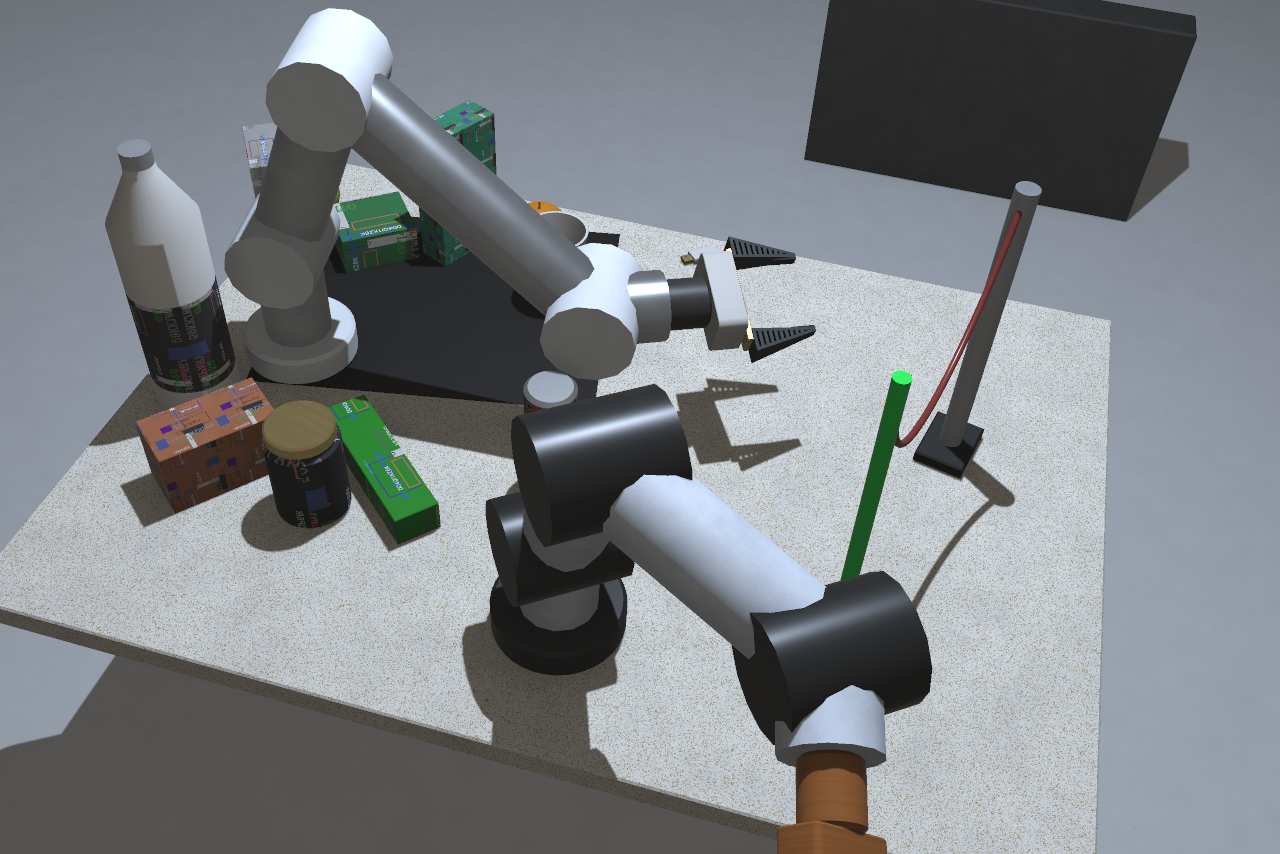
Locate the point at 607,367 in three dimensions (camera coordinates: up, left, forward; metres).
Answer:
(0.059, 0.032, 1.264)

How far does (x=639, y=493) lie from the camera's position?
0.890 metres

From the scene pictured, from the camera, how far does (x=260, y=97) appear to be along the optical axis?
117.99 inches

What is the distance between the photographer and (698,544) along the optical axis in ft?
2.888

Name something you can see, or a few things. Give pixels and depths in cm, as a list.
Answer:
- bottle [169, 281]: 124.5 cm

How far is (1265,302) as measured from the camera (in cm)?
262.7

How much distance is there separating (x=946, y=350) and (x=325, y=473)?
73.2cm

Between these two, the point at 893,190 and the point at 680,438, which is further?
the point at 893,190

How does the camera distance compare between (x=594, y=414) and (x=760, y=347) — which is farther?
(x=760, y=347)

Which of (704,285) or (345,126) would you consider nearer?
(345,126)

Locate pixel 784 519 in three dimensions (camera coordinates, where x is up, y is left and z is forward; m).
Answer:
(-0.095, -0.148, 1.315)

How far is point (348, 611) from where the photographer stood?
1209mm

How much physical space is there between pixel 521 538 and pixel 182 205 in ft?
1.575

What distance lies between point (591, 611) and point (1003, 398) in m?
0.577

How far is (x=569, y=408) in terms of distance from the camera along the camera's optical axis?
91.2cm

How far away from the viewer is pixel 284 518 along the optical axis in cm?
127.2

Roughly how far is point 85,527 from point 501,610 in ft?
1.426

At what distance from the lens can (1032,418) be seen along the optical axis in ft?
4.714
